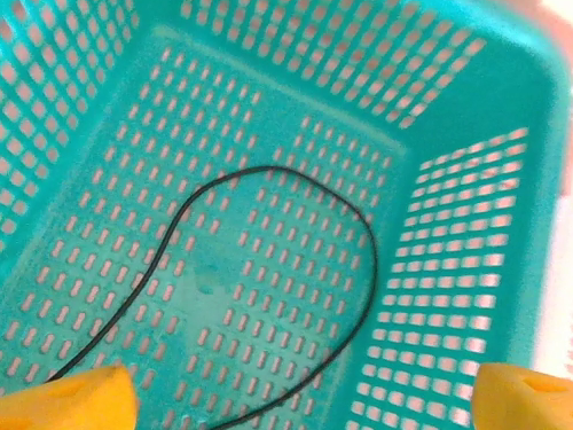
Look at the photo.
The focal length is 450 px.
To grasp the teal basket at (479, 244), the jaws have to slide right.
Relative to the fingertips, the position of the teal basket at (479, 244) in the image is higher.
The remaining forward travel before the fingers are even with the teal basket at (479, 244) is 131 millimeters.
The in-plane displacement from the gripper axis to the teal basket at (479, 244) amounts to 90 millimeters right and 38 millimeters down.
